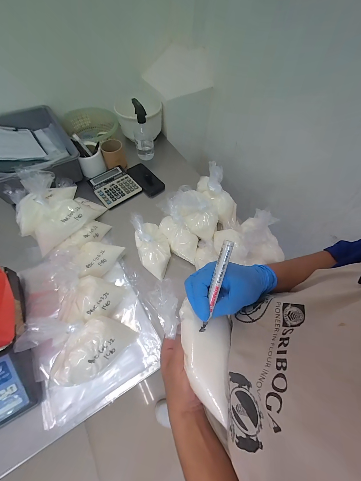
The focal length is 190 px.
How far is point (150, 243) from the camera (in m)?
0.536
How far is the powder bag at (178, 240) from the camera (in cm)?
57.5
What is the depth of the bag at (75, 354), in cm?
39.9
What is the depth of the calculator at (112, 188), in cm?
72.8
